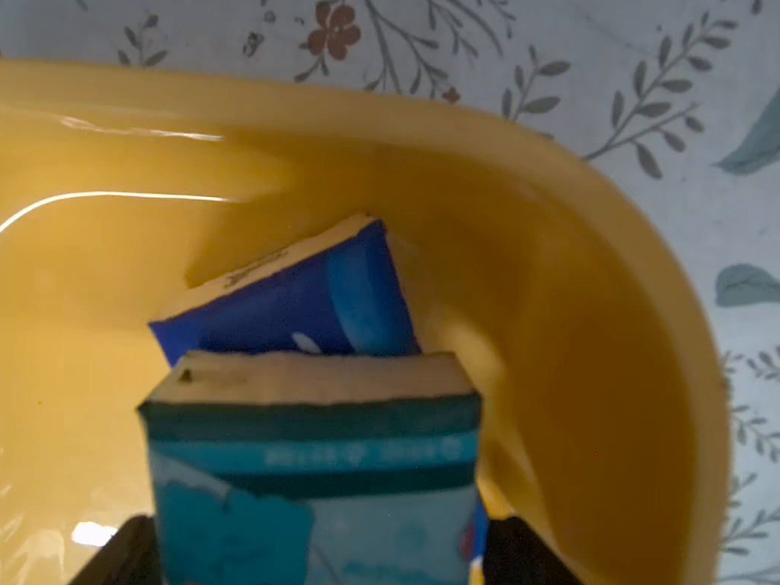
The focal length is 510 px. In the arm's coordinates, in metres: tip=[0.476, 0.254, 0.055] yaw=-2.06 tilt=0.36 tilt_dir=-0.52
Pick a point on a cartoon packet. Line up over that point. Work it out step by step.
Cartoon packet: at (315, 459)
Going straight down, the gripper lands at: (333, 542)
Error right in the image ≈ -0.004 m
Error up in the image ≈ 0.026 m
Image right, in the arm's axes = (cos(yaw), sin(yaw)) = (cos(-2.06), sin(-2.06)) = (-0.470, -0.883)
Image up, in the arm's axes = (-sin(yaw), cos(yaw)) = (0.883, -0.470)
Move = error right * image right + error up * image up = -0.004 * (-0.470, -0.883) + 0.026 * (0.883, -0.470) = (0.025, -0.009) m
New position = tip + move = (0.476, 0.254) + (0.025, -0.009) = (0.501, 0.245) m
Distance to move = sqrt(0.025^2 + (-0.009)^2) = 0.027 m
Lined up to begin with (within 0.02 m)? 0.027 >= 0.02, so no
